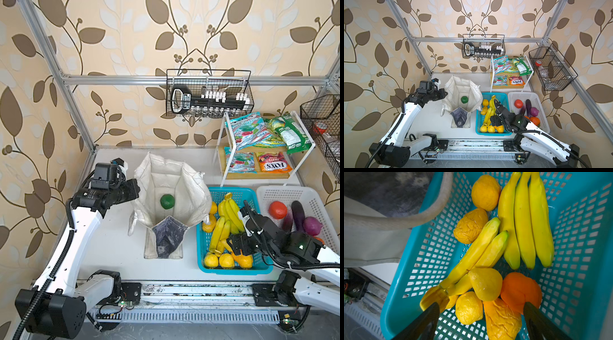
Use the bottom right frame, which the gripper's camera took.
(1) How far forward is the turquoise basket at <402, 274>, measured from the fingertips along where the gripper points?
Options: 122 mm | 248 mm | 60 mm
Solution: 60 mm
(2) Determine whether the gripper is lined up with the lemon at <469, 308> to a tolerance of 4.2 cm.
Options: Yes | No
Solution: No
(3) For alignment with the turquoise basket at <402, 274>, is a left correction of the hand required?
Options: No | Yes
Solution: Yes
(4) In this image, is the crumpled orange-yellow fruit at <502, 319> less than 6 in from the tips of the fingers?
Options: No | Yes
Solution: Yes
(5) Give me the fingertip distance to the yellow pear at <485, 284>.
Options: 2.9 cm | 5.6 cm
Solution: 5.6 cm
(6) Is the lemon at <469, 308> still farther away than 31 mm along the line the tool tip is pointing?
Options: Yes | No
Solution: Yes
